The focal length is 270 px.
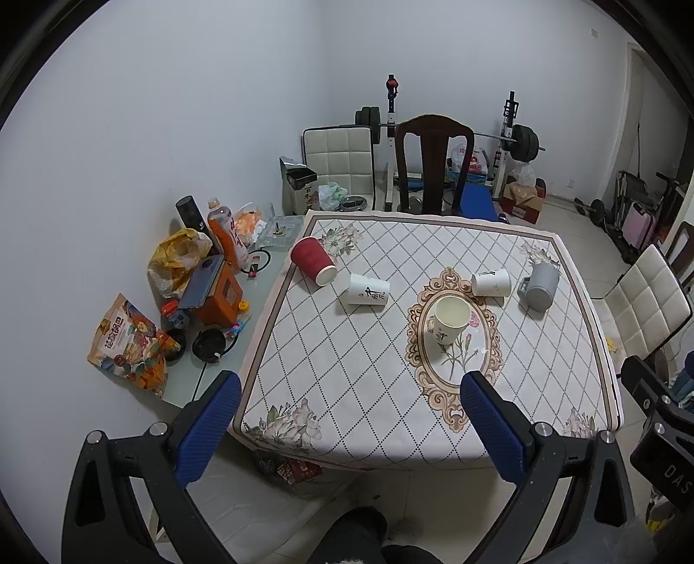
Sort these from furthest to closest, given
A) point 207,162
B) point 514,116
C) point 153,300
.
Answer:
point 514,116 > point 207,162 > point 153,300

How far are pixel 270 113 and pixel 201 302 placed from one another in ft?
3.146

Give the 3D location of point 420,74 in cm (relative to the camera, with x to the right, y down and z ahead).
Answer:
(58.7, -179.0, 157.0)

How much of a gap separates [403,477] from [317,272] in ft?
2.994

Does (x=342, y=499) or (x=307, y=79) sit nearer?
(x=342, y=499)

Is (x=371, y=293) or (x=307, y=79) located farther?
(x=307, y=79)

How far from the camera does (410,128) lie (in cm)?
111.7

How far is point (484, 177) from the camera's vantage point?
1.874 meters

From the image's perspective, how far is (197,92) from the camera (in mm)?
520

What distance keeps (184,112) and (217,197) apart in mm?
317

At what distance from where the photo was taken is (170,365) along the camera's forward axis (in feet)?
1.796

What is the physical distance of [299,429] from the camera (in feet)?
1.459

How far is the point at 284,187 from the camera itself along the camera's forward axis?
4.078ft

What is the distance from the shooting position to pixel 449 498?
814 mm

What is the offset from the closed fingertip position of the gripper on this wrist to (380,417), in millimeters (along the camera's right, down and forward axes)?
(60, 192, 319)

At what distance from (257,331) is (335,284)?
0.223m

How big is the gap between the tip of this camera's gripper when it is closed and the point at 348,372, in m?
0.403

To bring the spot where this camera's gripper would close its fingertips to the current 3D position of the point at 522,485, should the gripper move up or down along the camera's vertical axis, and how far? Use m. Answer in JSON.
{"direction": "down", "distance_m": 0.019}

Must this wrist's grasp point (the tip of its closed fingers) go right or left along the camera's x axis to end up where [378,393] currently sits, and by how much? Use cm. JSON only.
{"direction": "right", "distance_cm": 5.7}

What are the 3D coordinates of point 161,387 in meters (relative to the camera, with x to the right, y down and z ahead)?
(-0.441, 0.221, 0.485)

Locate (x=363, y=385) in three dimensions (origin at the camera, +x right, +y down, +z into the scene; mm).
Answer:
(30, 177, 496)

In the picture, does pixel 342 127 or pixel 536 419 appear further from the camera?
pixel 342 127

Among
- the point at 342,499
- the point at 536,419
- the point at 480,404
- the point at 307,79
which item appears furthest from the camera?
the point at 307,79

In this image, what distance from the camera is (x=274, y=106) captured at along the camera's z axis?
0.979 metres

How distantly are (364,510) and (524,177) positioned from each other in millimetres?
2497

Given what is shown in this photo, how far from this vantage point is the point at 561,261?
65.4cm

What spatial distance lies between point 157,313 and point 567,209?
11.325 feet
